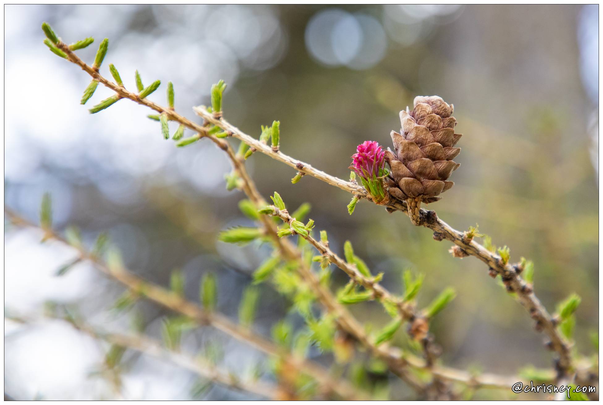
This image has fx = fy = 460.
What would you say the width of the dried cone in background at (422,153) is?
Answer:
It's about 19 millimetres across.
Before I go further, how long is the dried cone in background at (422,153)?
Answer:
I'd put the dried cone in background at (422,153) at 33 millimetres.
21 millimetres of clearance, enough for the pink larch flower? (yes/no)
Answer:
Yes.
